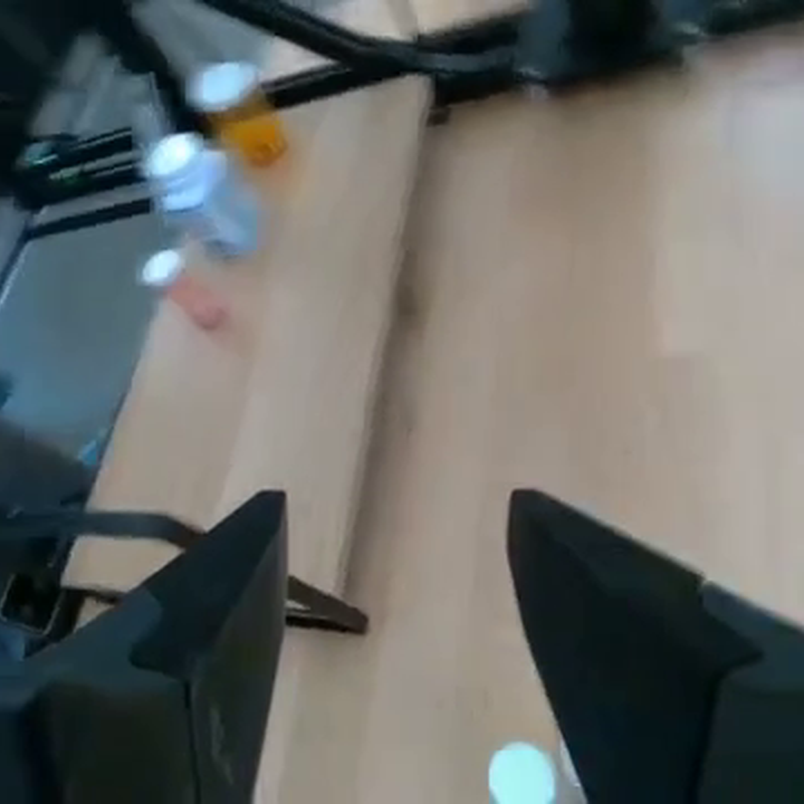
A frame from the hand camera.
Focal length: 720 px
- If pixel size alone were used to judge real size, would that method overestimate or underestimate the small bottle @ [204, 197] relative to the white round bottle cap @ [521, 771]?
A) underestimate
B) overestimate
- A) underestimate
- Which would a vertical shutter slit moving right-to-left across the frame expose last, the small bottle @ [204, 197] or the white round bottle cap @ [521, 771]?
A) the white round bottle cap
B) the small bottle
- B) the small bottle
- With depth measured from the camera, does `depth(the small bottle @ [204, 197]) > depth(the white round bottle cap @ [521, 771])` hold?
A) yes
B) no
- A) yes
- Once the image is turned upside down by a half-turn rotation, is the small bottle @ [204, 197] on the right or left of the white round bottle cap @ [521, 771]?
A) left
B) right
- B) right
